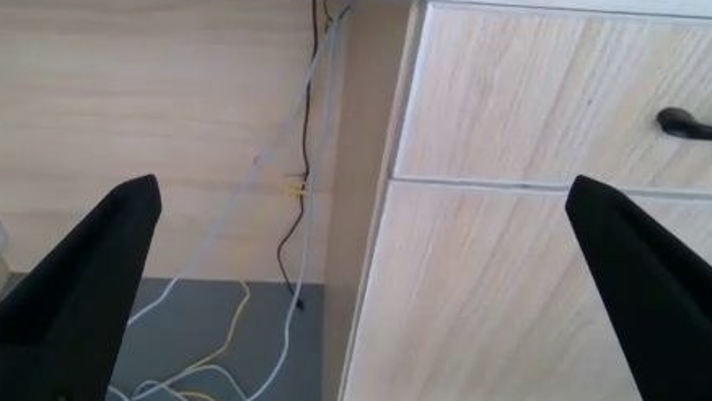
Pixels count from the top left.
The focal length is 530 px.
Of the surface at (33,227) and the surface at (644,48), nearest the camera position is the surface at (644,48).
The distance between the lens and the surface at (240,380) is 106 centimetres.
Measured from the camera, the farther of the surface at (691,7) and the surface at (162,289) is the surface at (162,289).
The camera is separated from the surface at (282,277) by 121 centimetres.
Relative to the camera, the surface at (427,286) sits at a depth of 44 centimetres.
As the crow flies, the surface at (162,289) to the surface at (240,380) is 28 centimetres.
